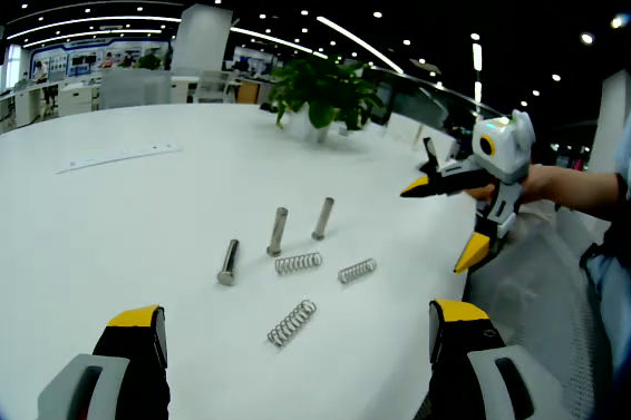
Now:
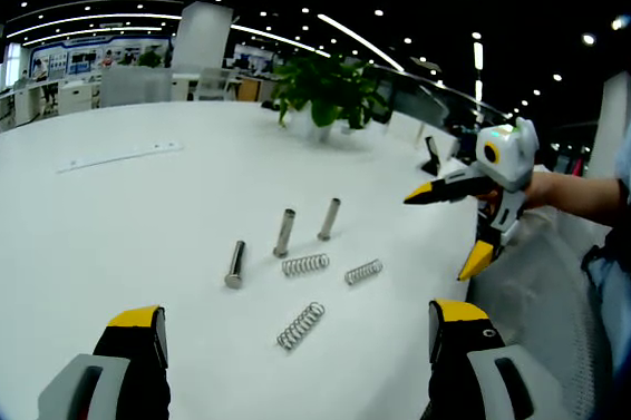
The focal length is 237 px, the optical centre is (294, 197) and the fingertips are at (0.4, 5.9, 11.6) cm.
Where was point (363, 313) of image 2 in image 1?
[357, 311]
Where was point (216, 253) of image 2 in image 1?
[210, 251]
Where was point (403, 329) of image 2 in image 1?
[399, 328]
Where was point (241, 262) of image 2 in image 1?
[234, 260]
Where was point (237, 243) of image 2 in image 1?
[231, 242]
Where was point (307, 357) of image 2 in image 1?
[300, 354]
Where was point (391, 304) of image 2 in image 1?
[387, 303]
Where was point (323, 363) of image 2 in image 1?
[315, 361]
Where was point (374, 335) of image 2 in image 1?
[367, 334]
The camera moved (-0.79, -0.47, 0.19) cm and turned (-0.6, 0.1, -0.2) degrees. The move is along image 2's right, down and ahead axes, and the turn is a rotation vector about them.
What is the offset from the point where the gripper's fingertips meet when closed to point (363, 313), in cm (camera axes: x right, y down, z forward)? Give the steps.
Same point in image 1: (357, 311)
Lens distortion: too large to triangulate
Depth by eye ≈ 21.5 cm
Right of the camera ≈ 7.2 cm
Down from the camera ≈ 11.9 cm
From the fingertips = (right, down, depth) - fingertips = (7.2, 11.9, 21.5) - (0.4, 5.9, 11.6) = (6.8, 6.0, 9.9) cm
Is that point where the fingertips would close? no
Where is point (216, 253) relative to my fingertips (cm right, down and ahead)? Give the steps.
Same point in image 1: (210, 251)
Lens distortion: small
Corrected for the turn = (210, 251) rotated by (0.6, -0.1, 0.2) degrees = (210, 248)
Shift in x = 210 - 216 = -6 px, too small to triangulate
Depth by eye ≈ 24.7 cm
Right of the camera ≈ -8.5 cm
Down from the camera ≈ 6.2 cm
From the fingertips = (right, down, depth) - fingertips = (-8.5, 6.2, 24.7) - (0.4, 5.9, 11.6) = (-8.9, 0.3, 13.1) cm
Is that point where the fingertips would close? no
